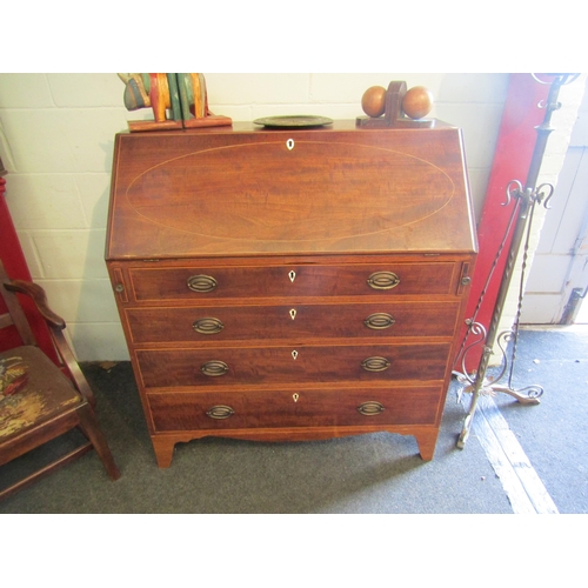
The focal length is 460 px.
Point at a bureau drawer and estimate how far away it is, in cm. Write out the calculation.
Pixel: (293, 321)
Edge pixels: (128, 323), (455, 319)
Size in pixels = √((455 - 128)² + (323 - 319)²) = 327 px
Actual size ≈ 94.3 cm
Depth = focal length · actual size / size in pixels = 460 · 94.3 / 327 = 132.7 cm
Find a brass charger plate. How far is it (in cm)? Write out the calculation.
Pixel: (294, 121)
Edge pixels: (253, 121), (332, 121)
Size in pixels = 332 - 253 = 79 px
Actual size ≈ 22.9 cm
Depth = focal length · actual size / size in pixels = 460 · 22.9 / 79 = 133.3 cm
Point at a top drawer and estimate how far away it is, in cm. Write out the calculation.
Pixel: (292, 280)
Edge pixels: (132, 285), (454, 275)
Size in pixels = √((454 - 132)² + (285 - 275)²) = 322 px
Actual size ≈ 88.1 cm
Depth = focal length · actual size / size in pixels = 460 · 88.1 / 322 = 125.9 cm
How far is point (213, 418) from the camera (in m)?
1.517
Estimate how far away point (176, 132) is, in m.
1.294
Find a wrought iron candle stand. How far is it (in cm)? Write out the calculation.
Pixel: (521, 233)
Edge pixels: (461, 448), (556, 74)
Size in pixels = √((556 - 461)² + (448 - 74)²) = 386 px
Actual size ≈ 123.1 cm
Depth = focal length · actual size / size in pixels = 460 · 123.1 / 386 = 146.7 cm
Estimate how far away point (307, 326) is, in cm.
134.0
